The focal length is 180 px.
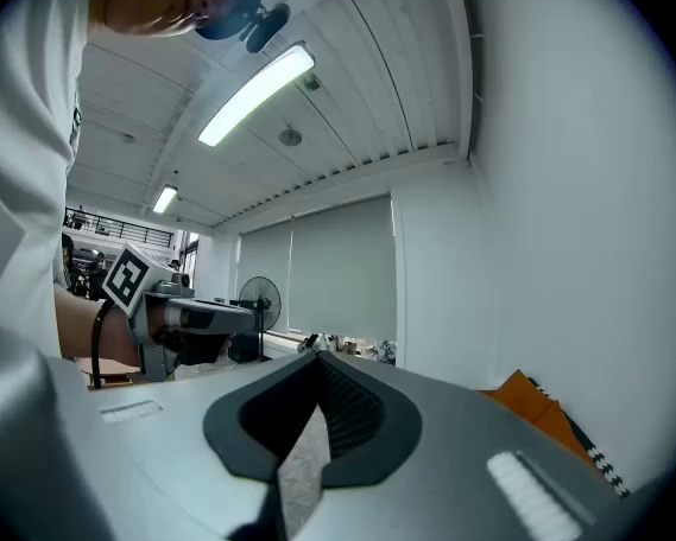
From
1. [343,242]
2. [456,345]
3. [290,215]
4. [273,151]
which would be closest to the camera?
[456,345]

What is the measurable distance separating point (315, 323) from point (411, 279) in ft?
5.08

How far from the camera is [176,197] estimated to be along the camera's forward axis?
2540 millimetres

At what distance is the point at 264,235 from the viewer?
11.650ft

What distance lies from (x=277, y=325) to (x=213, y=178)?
2.74m

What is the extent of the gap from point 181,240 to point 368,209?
28.259ft

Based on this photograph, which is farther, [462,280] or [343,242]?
[343,242]

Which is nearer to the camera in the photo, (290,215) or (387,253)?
(387,253)

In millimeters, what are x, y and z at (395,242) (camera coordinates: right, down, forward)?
(730, -354, 2244)

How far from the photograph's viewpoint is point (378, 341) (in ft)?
7.11

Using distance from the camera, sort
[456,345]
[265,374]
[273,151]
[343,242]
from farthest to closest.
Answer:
[343,242], [273,151], [456,345], [265,374]

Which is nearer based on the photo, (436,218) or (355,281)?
(436,218)

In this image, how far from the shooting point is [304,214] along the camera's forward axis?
3.00 m

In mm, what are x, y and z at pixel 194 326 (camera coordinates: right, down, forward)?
(-157, 64, 159)

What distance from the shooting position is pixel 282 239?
3265 millimetres

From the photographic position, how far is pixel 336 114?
1465mm

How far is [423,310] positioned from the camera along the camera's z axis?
5.997 ft

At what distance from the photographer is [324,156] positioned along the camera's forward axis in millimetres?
2096

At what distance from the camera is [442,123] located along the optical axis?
4.851 feet

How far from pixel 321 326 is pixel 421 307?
1.45 metres

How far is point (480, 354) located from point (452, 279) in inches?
32.32

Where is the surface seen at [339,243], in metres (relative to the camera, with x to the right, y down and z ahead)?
(0.020, -0.397, 2.647)

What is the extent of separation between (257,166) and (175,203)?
227.8 centimetres
